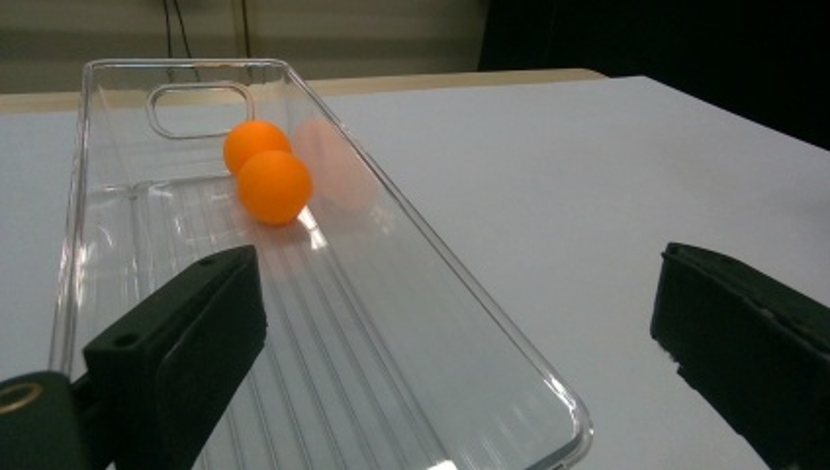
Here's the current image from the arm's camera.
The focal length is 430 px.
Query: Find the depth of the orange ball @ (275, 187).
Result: ~22.2 centimetres
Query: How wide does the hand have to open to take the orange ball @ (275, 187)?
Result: ~3.7 centimetres
